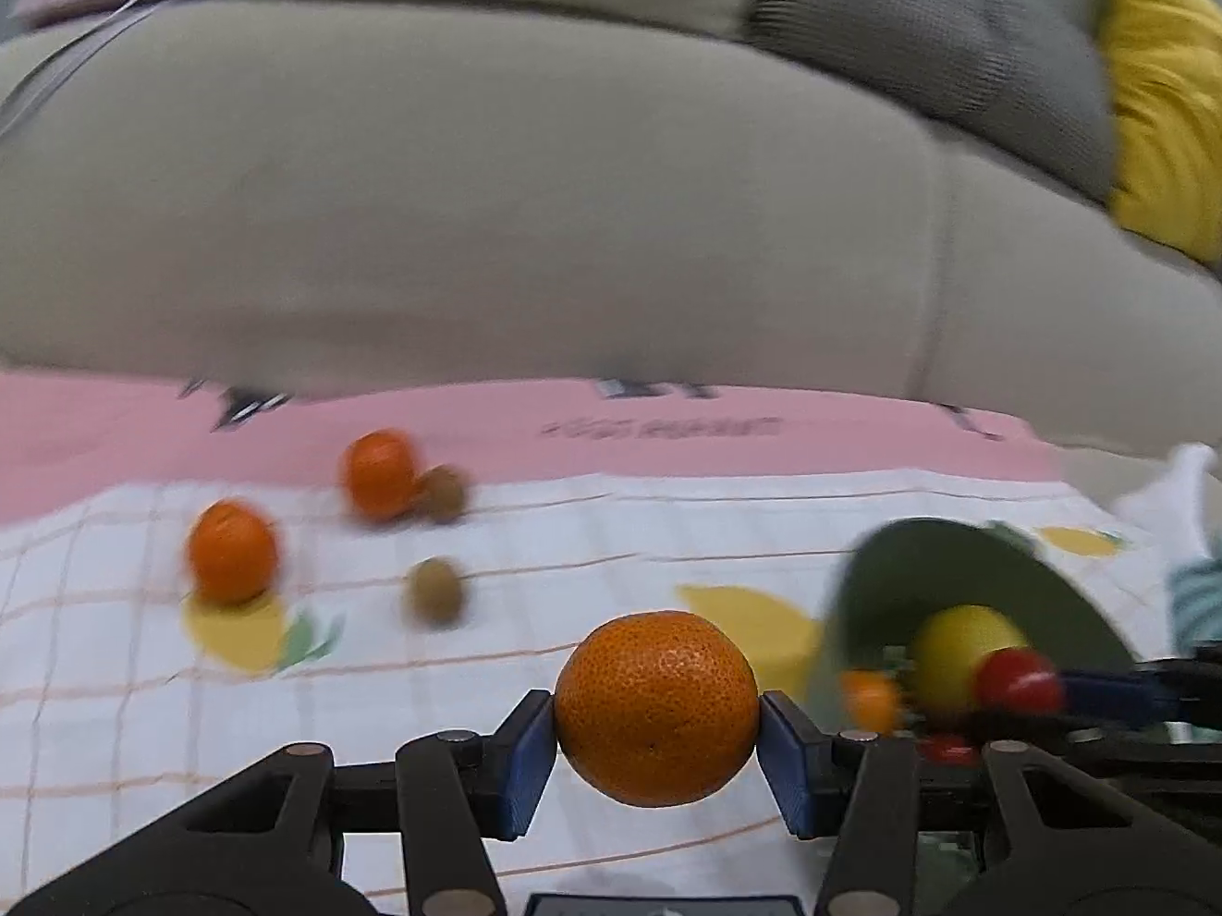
How broad is the orange tangerine? (in mm) A rough figure will do. Number only.
Answer: 43
Which object has the greater depth, the checked cloth or the orange tangerine?
Answer: checked cloth
